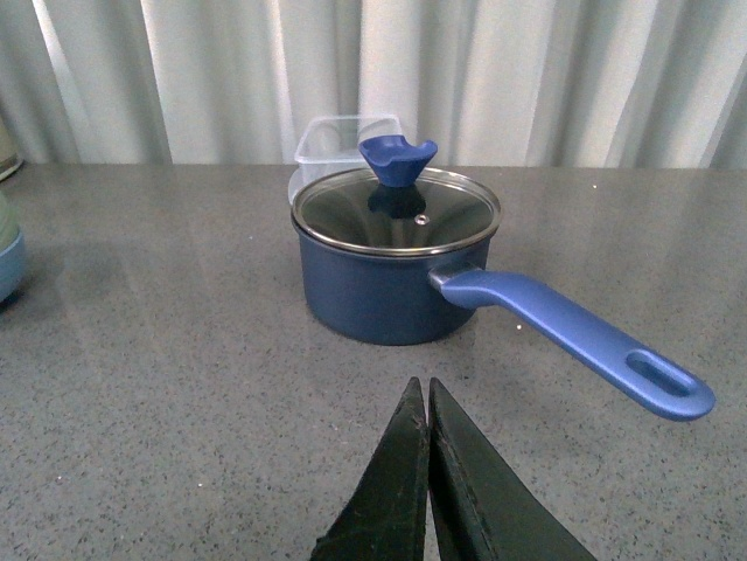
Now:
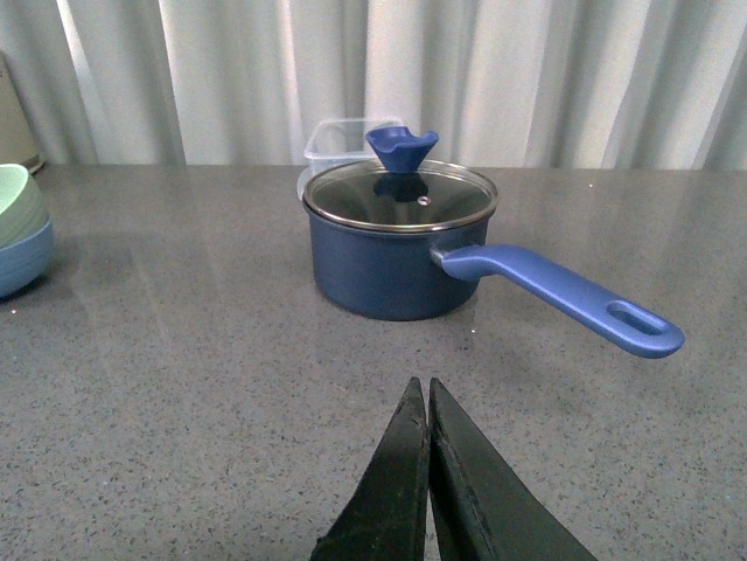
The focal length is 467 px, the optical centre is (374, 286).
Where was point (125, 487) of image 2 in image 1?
[95, 551]
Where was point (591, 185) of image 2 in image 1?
[594, 186]
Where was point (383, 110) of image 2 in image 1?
[378, 106]
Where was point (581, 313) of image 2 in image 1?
[597, 363]
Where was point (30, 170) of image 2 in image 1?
[7, 171]
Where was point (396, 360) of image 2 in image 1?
[392, 392]
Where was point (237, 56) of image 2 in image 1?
[224, 50]
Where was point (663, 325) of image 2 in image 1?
[691, 382]
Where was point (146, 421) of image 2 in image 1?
[121, 467]
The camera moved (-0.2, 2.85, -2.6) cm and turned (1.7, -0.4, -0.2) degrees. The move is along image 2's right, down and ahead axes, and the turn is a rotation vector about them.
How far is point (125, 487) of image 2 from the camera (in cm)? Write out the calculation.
Match in image 1: (95, 551)
Lens distortion: small
With the camera's turn undone = (95, 551) rotated by (-1.7, 0.4, 0.2) degrees = (94, 567)
Parallax in y = 567 - 487 = 80 px
Pixels from centre = 567 - 286 = 281 px
Depth = (focal length * move down - pixels from centre * move ahead) / parallax = (467 * 2.85 - 281 * (-2.6)) / 80 = (1330.95 - (-730.6)) / 80 = 2061.55 / 80 = 25.8 cm
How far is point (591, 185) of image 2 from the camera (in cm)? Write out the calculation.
Match in image 1: (594, 186)
Lens distortion: small
With the camera's turn undone = (594, 186) rotated by (-1.7, 0.4, 0.2) degrees = (597, 201)
Parallax in y = 201 - 185 = 16 px
Pixels from centre = 201 - 286 = -85 px
Depth = (focal length * move down - pixels from centre * move ahead) / parallax = (467 * 2.85 - (-85) * (-2.6)) / 16 = (1330.95 - 221) / 16 = 1109.95 / 16 = 69.4 cm
